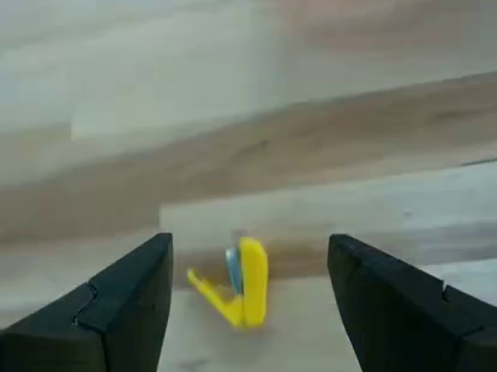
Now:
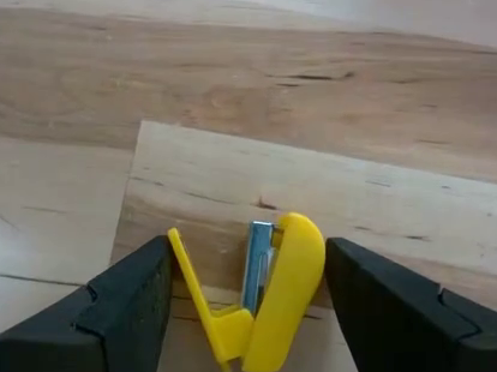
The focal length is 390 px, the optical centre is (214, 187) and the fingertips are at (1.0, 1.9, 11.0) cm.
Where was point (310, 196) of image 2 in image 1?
[261, 220]
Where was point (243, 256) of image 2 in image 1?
[227, 268]
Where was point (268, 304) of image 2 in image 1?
[247, 290]
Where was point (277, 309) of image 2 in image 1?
[254, 289]
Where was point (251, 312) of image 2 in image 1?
[241, 296]
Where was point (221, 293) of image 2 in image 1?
[226, 290]
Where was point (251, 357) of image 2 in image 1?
[248, 316]
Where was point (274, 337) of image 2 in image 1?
[256, 305]
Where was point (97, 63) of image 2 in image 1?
[128, 181]
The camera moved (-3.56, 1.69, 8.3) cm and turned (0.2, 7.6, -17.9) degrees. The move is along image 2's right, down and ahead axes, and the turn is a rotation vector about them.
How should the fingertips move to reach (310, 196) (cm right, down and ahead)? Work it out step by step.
In image 1: (261, 220)
Lens distortion: small
Corrected for the turn = (261, 220) rotated by (-0.2, -7.6, 17.9) degrees = (197, 226)
Shift in x = 197 - 310 = -113 px
Pixels from centre = 197 - 214 = -17 px
Depth = (focal length * move right - pixels from centre * move ahead) / shift = (390 * (-3.56) - (-17) * 8.3) / (-113) = (-1388.4 - (-141.1)) / (-113) = -1247.3 / (-113) = 11.0 cm
Right of the camera = (x - centre x) * depth / focal length = (310 - 214) * 11.0 / 390 = 2.7 cm
Down from the camera = (y - centre y) * depth / focal length = (196 - 187) * 11.0 / 390 = 0.3 cm
Offset = (right, down, depth) - fingertips = (2.7, 0.3, 11.0) - (1.0, 1.9, 11.0) = (1.7, -1.6, 0.0) cm
Would closing now pinch that exact spot? maybe
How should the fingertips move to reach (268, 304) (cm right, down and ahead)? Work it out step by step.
In image 1: (247, 290)
Lens distortion: small
Corrected for the turn = (247, 290) rotated by (-0.2, -7.6, 17.9) degrees = (162, 289)
Shift in x = 162 - 268 = -106 px
Pixels from centre = 162 - 214 = -52 px
Depth = (focal length * move right - pixels from centre * move ahead) / shift = (390 * (-3.56) - (-52) * 8.3) / (-106) = (-1388.4 - (-431.6)) / (-106) = -956.8 / (-106) = 9.0 cm
Right of the camera = (x - centre x) * depth / focal length = (268 - 214) * 9.0 / 390 = 1.2 cm
Down from the camera = (y - centre y) * depth / focal length = (304 - 187) * 9.0 / 390 = 2.7 cm
Offset = (right, down, depth) - fingertips = (1.2, 2.7, 9.0) - (1.0, 1.9, 11.0) = (0.2, 0.8, -2.0) cm
Would closing now pinch that exact spot? yes
